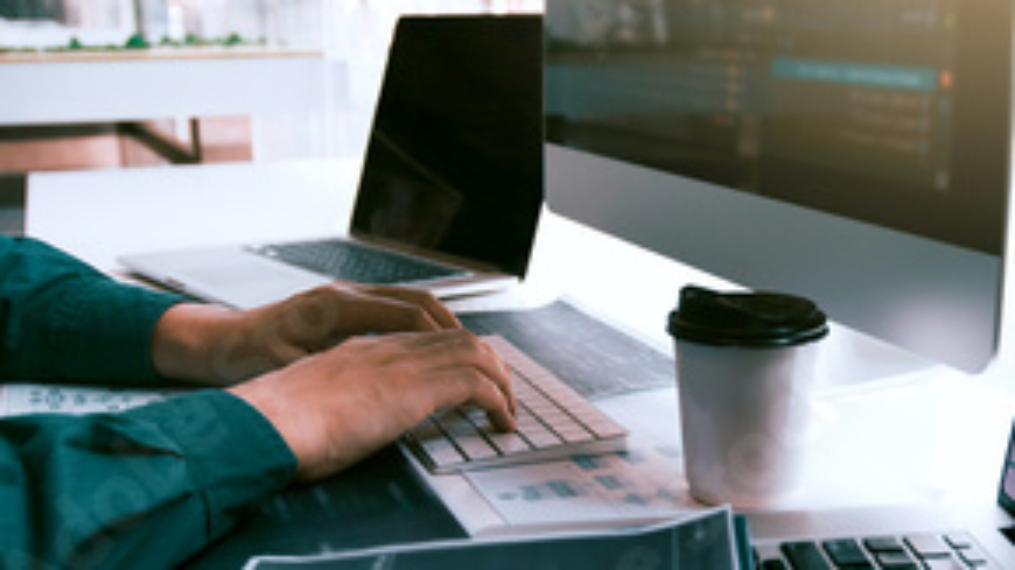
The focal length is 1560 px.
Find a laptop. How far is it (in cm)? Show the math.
Location: (414, 180)
Edges: (232, 305), (540, 82)
Size in the image = sqrt((540 - 232)**2 + (305 - 82)**2) = 380 px
Real size ~ 36.8 cm
Depth = focal length * real size / size in the image = 1560 * 36.8 / 380 = 151.1 cm
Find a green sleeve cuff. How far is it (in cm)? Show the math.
Location: (222, 449)
Edges: (169, 400), (267, 494)
Size in the image = sqrt((267 - 169)**2 + (494 - 400)**2) = 136 px
Real size ~ 7.7 cm
Depth = focal length * real size / size in the image = 1560 * 7.7 / 136 = 88.3 cm
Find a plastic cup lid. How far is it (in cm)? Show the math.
Location: (747, 319)
Edges: (670, 316), (824, 323)
Size in the image = sqrt((824 - 670)**2 + (323 - 316)**2) = 154 px
Real size ~ 8.2 cm
Depth = focal length * real size / size in the image = 1560 * 8.2 / 154 = 83.1 cm
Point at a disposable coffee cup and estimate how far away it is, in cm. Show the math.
Location: (743, 393)
Edges: (740, 505), (747, 295)
Size in the image = sqrt((747 - 740)**2 + (505 - 295)**2) = 210 px
Real size ~ 11.3 cm
Depth = focal length * real size / size in the image = 1560 * 11.3 / 210 = 83.9 cm
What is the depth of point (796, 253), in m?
1.029
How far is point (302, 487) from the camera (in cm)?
91.4
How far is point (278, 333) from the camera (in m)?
1.134
